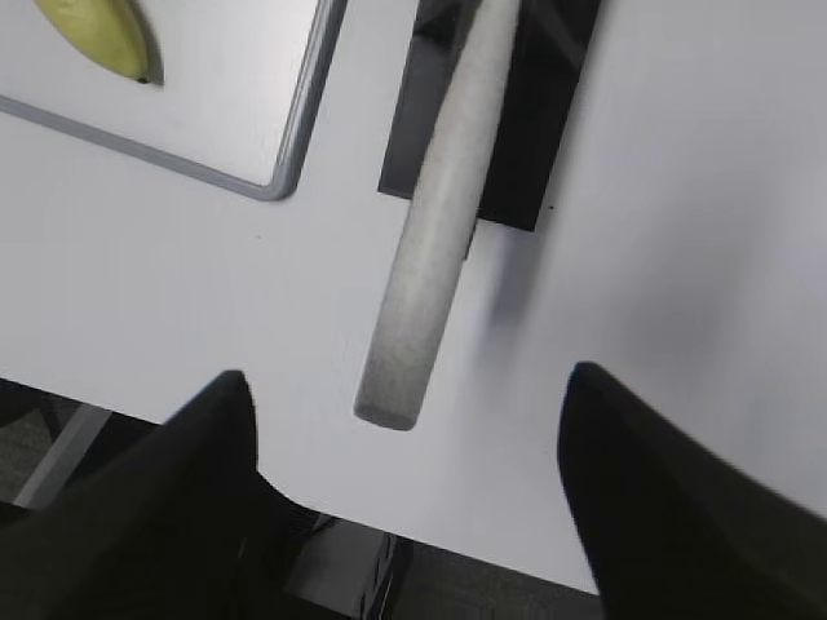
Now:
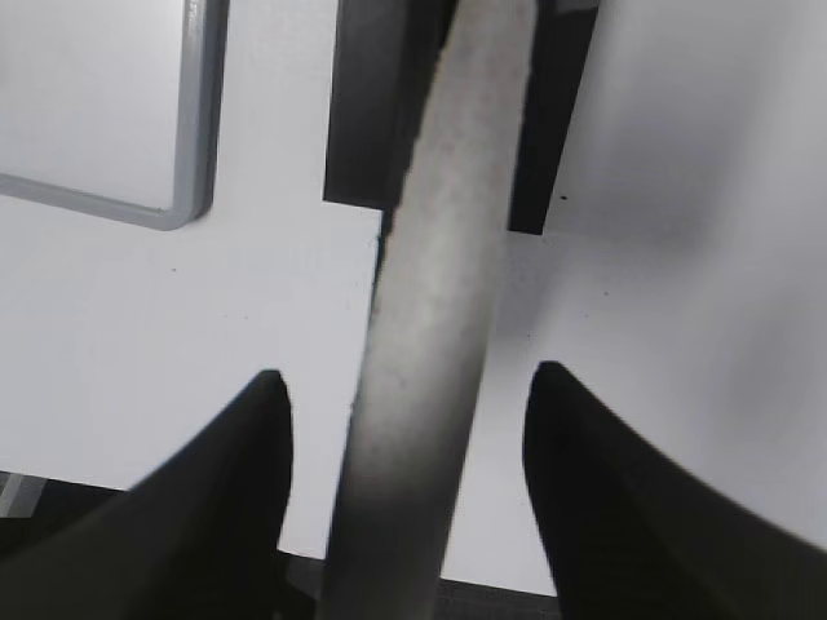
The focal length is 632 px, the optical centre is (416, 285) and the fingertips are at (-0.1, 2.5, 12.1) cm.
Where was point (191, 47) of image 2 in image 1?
[303, 83]
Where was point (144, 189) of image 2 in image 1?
[253, 169]
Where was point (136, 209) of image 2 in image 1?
[243, 183]
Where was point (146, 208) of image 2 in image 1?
[251, 183]
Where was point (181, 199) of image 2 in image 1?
[277, 179]
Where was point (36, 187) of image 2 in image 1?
[176, 159]
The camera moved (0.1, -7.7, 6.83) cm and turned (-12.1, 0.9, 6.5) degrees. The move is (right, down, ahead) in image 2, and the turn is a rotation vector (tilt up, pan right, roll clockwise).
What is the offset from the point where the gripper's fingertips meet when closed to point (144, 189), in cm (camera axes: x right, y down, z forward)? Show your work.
In image 1: (253, 169)
Lens distortion: small
With the camera's turn undone = (253, 169) rotated by (12.1, -0.9, -6.5) degrees = (211, 44)
Disparity in y = 44 - 189 = -145 px
Pixels from centre = 44 - 285 = -241 px
Depth = (focal length · move down - pixels from centre · move ahead) / disparity = (632 · (-7.7) - (-241) · 6.83) / (-145) = (-4866.4 - (-1646.03)) / (-145) = -3220.37 / (-145) = 22.2 cm
Right of the camera = (x - centre x) · depth / focal length = (144 - 416) · 22.2 / 632 = -9.6 cm
Down from the camera = (y - centre y) · depth / focal length = (189 - 285) · 22.2 / 632 = -3.4 cm
Offset = (right, down, depth) - fingertips = (-9.6, -3.4, 22.2) - (-0.1, 2.5, 12.1) = (-9.5, -5.9, 10.1) cm
Between the fingers? no
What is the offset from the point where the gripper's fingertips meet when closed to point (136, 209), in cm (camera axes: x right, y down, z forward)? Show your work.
In image 1: (243, 183)
Lens distortion: small
With the camera's turn undone = (243, 183) rotated by (12.1, -0.9, -6.5) degrees = (203, 61)
Disparity in y = 61 - 209 = -148 px
Pixels from centre = 61 - 285 = -224 px
Depth = (focal length · move down - pixels from centre · move ahead) / disparity = (632 · (-7.7) - (-224) · 6.83) / (-148) = (-4866.4 - (-1529.92)) / (-148) = -3336.48 / (-148) = 22.5 cm
Right of the camera = (x - centre x) · depth / focal length = (136 - 416) · 22.5 / 632 = -10.0 cm
Down from the camera = (y - centre y) · depth / focal length = (209 - 285) · 22.5 / 632 = -2.7 cm
Offset = (right, down, depth) - fingertips = (-10.0, -2.7, 22.5) - (-0.1, 2.5, 12.1) = (-9.9, -5.2, 10.4) cm
Between the fingers? no
